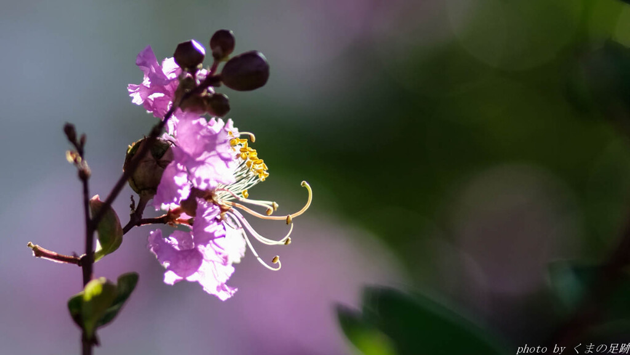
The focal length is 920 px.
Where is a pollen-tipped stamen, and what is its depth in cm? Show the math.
Location: (279, 217)
Endpoints: (226, 203), (310, 203)
Apparent span = 310 − 226 = 84 px
Actual span ≈ 1.4 cm
Depth = focal length × actual span / apparent span = 920 × 1.4 / 84 = 15.3 cm
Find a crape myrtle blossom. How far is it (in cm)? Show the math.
Location: (204, 188)
Endpoints: (149, 47), (232, 293)
Apparent span = √((232 − 149)² + (293 − 47)²) = 260 px
Actual span ≈ 3.9 cm
Depth = focal length × actual span / apparent span = 920 × 3.9 / 260 = 13.8 cm
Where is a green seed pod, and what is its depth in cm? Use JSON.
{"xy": [149, 166], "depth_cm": 12.8}
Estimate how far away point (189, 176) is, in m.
0.130
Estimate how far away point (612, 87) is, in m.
0.159
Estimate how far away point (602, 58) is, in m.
0.162
